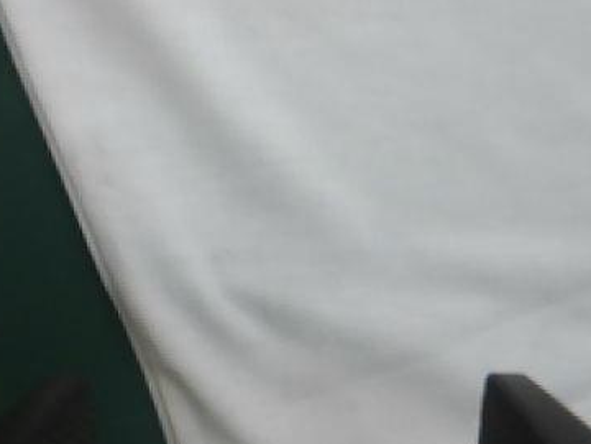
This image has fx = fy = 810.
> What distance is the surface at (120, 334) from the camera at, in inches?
7.9 in
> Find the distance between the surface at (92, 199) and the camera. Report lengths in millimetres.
192 mm
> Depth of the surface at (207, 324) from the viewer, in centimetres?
20.2 cm
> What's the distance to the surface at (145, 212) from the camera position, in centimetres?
19.5 cm
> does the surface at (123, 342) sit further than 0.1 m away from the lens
yes
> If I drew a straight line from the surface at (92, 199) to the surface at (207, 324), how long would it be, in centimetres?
4.2 cm
